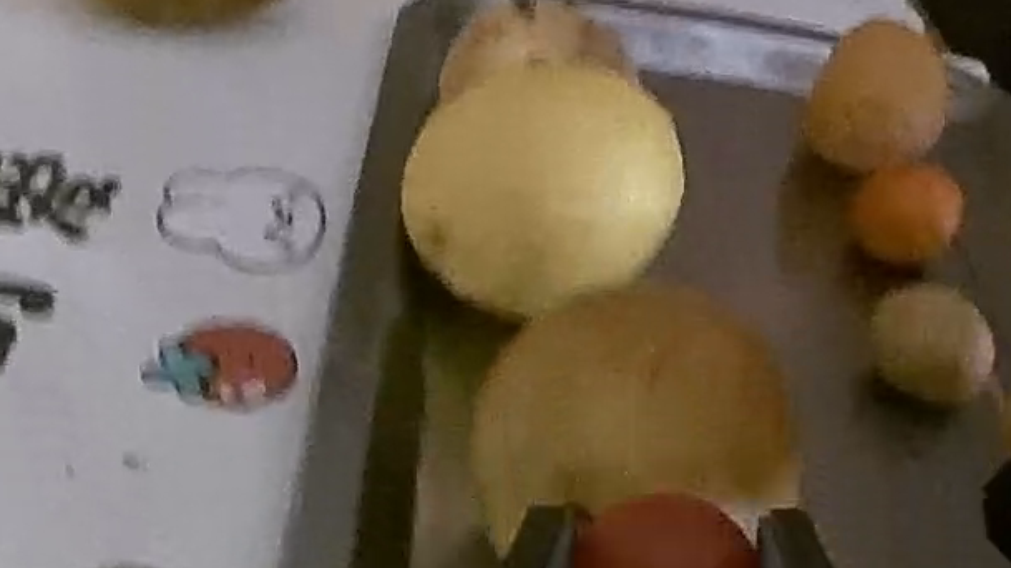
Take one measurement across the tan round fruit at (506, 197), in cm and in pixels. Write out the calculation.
True size ≈ 6.1 cm
Edges: (407, 235), (676, 135)
Size in the image = √((676 − 407)² + (235 − 135)²) = 287 px
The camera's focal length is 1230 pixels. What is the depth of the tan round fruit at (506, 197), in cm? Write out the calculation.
Distance = focal length × true size / size in the image = 1230 × 6.1 / 287 = 26.1 cm
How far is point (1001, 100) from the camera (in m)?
0.409
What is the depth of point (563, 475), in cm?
18.2
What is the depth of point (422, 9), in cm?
37.0
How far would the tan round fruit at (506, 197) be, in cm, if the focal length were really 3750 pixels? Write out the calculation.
Distance = focal length × true size / size in the image = 3750 × 6.1 / 287 = 79.7 cm
